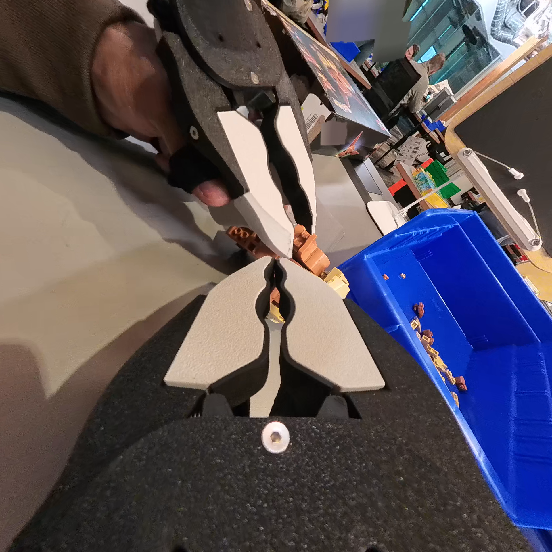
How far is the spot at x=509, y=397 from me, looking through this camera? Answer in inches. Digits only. 9.8
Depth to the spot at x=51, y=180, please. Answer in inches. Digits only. 6.0
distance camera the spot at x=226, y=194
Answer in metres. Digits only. 0.136
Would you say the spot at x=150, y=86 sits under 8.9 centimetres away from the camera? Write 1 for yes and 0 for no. 0
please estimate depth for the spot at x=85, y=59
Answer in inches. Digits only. 5.1
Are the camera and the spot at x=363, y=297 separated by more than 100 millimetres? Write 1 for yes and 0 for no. 1
